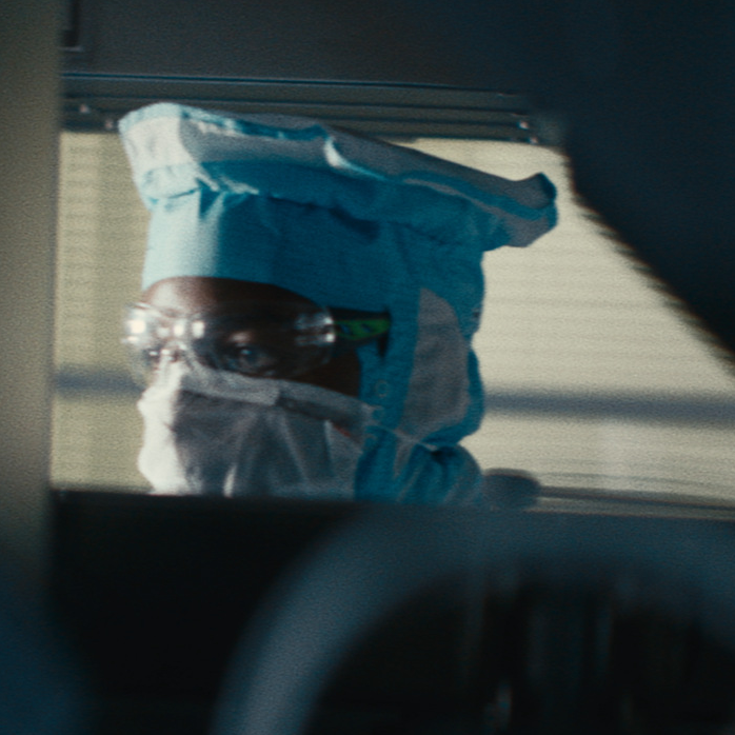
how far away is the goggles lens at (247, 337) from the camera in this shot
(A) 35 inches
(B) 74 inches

A

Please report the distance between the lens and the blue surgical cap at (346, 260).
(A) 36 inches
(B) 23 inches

A

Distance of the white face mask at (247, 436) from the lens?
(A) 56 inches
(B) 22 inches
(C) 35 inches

C

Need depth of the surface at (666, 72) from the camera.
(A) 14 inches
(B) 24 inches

B

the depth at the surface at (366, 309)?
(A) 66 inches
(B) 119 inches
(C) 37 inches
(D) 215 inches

C

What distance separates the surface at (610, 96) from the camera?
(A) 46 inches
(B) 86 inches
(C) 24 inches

C

